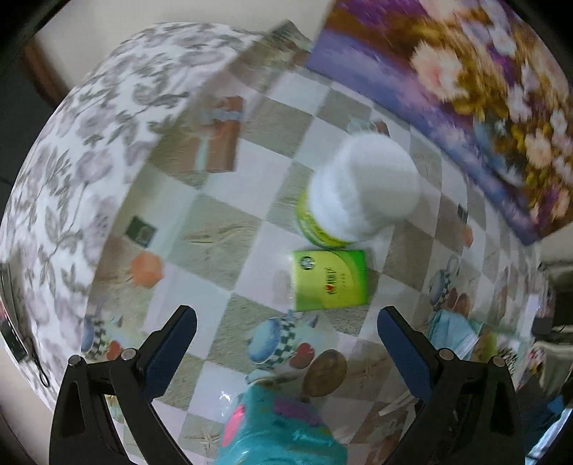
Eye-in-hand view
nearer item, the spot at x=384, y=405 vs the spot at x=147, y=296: The spot at x=147, y=296.
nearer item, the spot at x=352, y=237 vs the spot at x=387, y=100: The spot at x=352, y=237.
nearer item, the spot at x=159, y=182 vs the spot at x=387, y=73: The spot at x=159, y=182.
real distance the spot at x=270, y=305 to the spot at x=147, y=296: 4.2in.
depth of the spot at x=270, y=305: 7.1in.
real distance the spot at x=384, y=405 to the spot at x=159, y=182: 12.8in.
